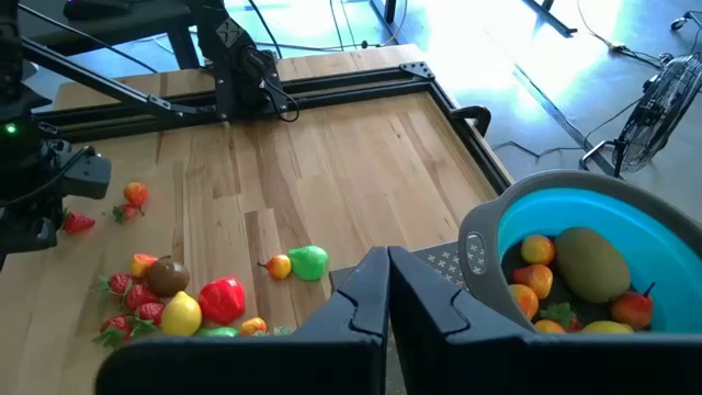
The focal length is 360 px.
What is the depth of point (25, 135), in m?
0.37
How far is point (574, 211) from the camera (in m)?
0.34
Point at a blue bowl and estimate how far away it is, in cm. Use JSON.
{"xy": [559, 201], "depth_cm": 34.0}
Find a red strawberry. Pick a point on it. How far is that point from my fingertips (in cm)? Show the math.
Where the fingertips would meet: at (393, 257), depth: about 10.9 cm
Red strawberry: at (115, 329), depth: about 40.4 cm
Forward = object depth - fingertip depth = 40.4 - 10.9 = 29.5 cm
Right of the fingertips: about -29.0 cm
Down from the fingertips: about 13.4 cm
Total distance = sqrt(forward^2 + right^2 + down^2) = sqrt(29.5^2 + (-29.0)^2 + 13.4^2) = 43.5 cm
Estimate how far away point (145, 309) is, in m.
0.41
